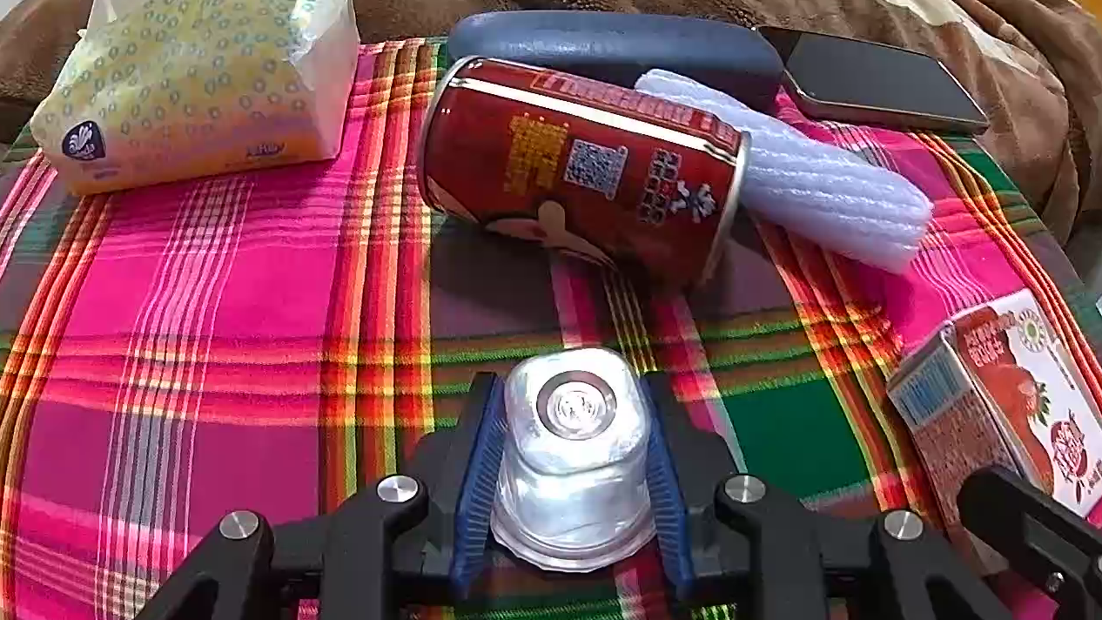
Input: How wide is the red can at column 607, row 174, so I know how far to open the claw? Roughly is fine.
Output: 0.05 meters
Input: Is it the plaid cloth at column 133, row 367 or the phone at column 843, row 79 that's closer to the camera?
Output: The plaid cloth
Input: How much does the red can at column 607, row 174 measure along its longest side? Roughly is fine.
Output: 0.08 meters
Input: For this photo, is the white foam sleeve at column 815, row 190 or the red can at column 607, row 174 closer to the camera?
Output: The red can
